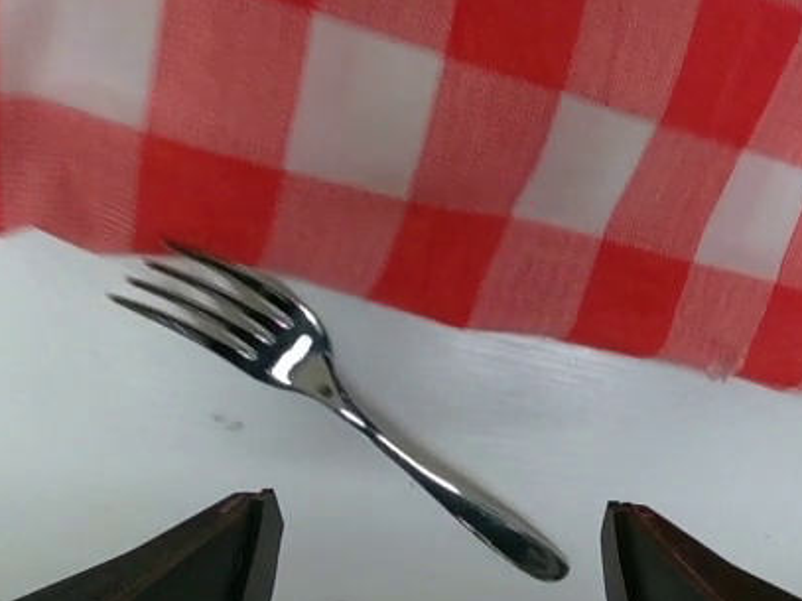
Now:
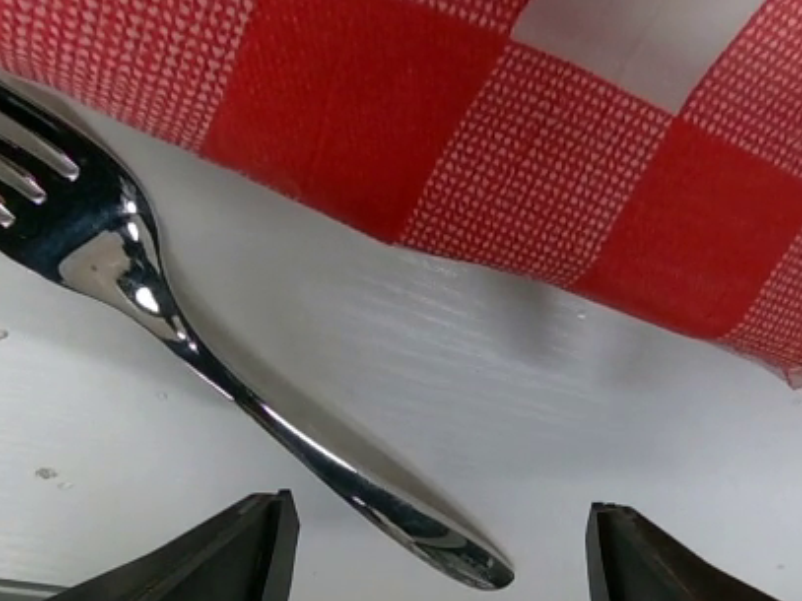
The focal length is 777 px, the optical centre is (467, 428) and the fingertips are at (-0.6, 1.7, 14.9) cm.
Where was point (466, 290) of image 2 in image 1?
[512, 357]
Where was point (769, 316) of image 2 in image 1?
[683, 337]
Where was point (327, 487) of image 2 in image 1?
[436, 502]
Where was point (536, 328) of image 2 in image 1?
[556, 373]
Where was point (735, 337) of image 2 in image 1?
[667, 354]
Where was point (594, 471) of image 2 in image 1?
[610, 469]
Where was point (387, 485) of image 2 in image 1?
[473, 498]
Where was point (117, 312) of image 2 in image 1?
[308, 398]
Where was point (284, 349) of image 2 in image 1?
[414, 414]
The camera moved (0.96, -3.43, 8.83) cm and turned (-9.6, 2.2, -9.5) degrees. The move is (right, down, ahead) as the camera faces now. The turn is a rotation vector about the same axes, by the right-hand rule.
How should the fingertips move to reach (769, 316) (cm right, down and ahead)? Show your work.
In image 1: (683, 337)
Lens distortion: small
Without the rotation = (683, 337) rotated by (9.6, -2.2, 9.5) degrees = (680, 239)
Disparity in x = 680 - 769 = -89 px
Pixels from centre = 680 - 467 = 213 px
Depth = (focal length * move right - pixels from centre * move ahead) / disparity = (777 * 0.96 - 213 * 8.83) / (-89) = (745.92 - 1880.79) / (-89) = -1134.87 / (-89) = 12.8 cm
Right of the camera = (x - centre x) * depth / focal length = (769 - 467) * 12.8 / 777 = 5.0 cm
Down from the camera = (y - centre y) * depth / focal length = (316 - 428) * 12.8 / 777 = -1.8 cm
Offset = (right, down, depth) - fingertips = (5.0, -1.8, 12.8) - (-0.6, 1.7, 14.9) = (5.6, -3.5, -2.1) cm
Would closing now pinch that exact spot? no
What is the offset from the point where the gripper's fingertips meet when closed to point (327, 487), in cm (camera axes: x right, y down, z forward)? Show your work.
In image 1: (436, 502)
Lens distortion: small
Without the rotation = (436, 502) rotated by (9.6, -2.2, 9.5) degrees = (405, 363)
Disparity in y = 363 - 487 = -124 px
Pixels from centre = 363 - 428 = -65 px
Depth = (focal length * move down - pixels from centre * move ahead) / disparity = (777 * (-3.43) - (-65) * 8.83) / (-124) = (-2665.11 - (-573.95)) / (-124) = -2091.16 / (-124) = 16.9 cm
Right of the camera = (x - centre x) * depth / focal length = (327 - 467) * 16.9 / 777 = -3.0 cm
Down from the camera = (y - centre y) * depth / focal length = (487 - 428) * 16.9 / 777 = 1.3 cm
Offset = (right, down, depth) - fingertips = (-3.0, 1.3, 16.9) - (-0.6, 1.7, 14.9) = (-2.4, -0.4, 2.0) cm
Would closing now pinch that exact spot? no
